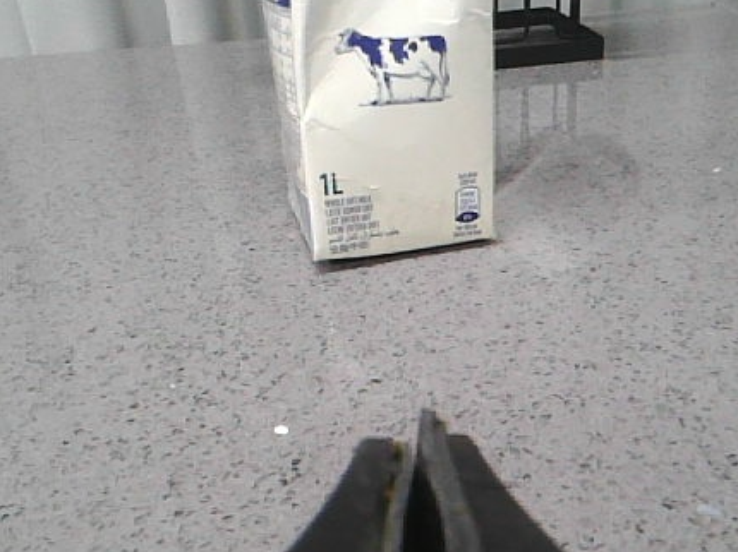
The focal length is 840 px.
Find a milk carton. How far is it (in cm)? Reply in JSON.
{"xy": [376, 9], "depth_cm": 28.2}
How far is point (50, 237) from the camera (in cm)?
37.1
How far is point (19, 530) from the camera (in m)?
0.209
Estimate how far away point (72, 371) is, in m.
0.272
